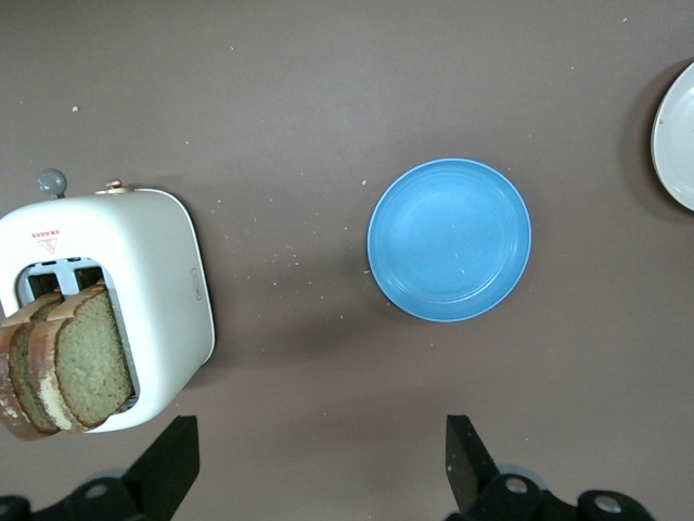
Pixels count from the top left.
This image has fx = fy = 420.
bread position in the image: (65, 365)
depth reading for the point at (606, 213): 0.524 m
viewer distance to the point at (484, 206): 0.514 m
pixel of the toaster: (152, 270)
